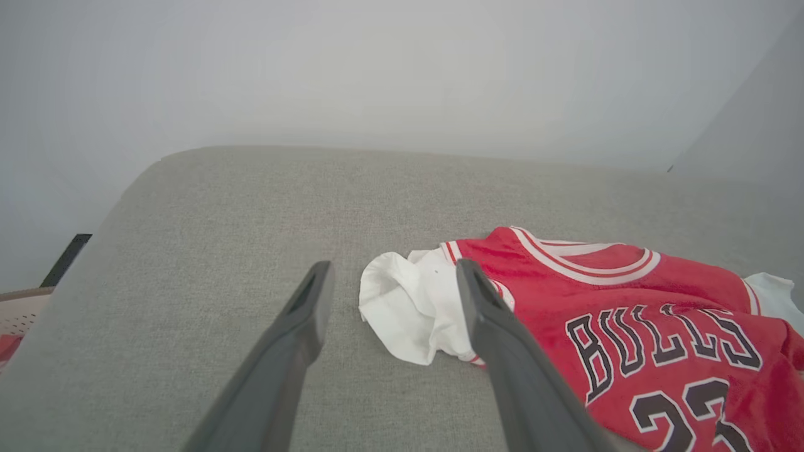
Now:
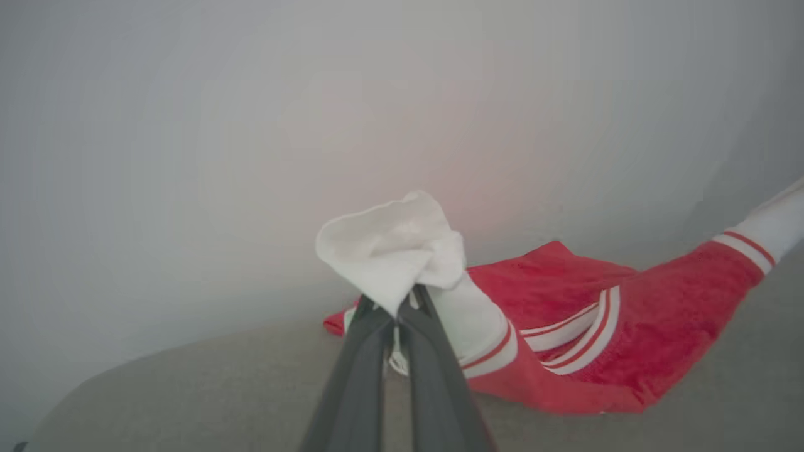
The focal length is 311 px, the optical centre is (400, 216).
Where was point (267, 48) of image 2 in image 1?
out of view
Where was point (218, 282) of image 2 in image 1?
[265, 111]
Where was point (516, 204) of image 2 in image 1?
[504, 88]
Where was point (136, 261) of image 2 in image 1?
[207, 78]
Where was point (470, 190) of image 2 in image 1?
[471, 66]
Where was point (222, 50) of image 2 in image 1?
out of view
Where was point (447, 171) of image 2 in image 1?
[457, 44]
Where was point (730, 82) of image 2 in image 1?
[685, 15]
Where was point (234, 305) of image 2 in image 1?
[273, 137]
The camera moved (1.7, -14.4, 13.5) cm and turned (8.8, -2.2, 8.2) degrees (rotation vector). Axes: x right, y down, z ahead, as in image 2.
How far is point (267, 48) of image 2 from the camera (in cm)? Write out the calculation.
Match in image 1: out of view, so can't triangulate
Depth ≈ 25.0 cm
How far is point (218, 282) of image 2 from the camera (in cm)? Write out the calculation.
Match in image 1: (265, 111)
Lens distortion: small
Corrected for the turn = (265, 111) rotated by (-8.8, 2.2, -8.2) degrees = (274, 181)
Parallax in y = 181 − 282 = -101 px
Pixels from centre = 181 − 216 = -35 px
Depth = (focal length × move down − pixels from centre × move ahead) ÷ parallax = (311 × (-14.4) − (-35) × 13.5) ÷ (-101) = (-4478.4 − (-472.5)) ÷ (-101) = -4005.9 ÷ (-101) = 39.7 cm
